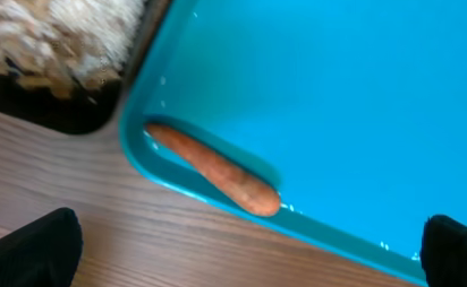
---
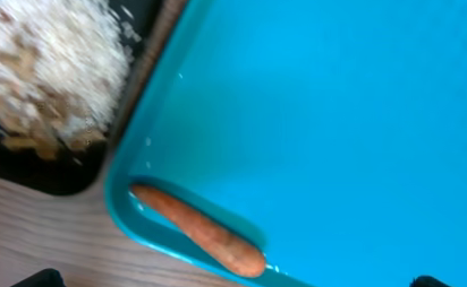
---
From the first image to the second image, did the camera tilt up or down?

up

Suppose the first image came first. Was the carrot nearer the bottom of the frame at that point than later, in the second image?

no

